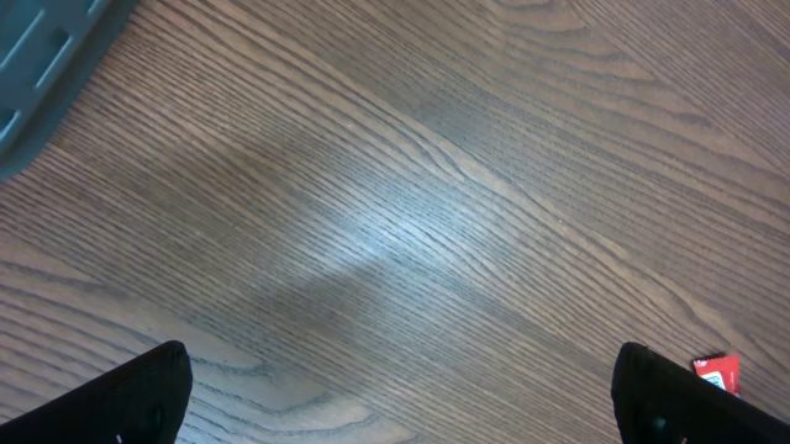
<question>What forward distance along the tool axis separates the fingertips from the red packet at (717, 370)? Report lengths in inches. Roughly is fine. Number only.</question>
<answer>5</answer>
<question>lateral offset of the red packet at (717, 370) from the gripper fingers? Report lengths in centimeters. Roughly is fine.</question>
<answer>23 to the right</answer>
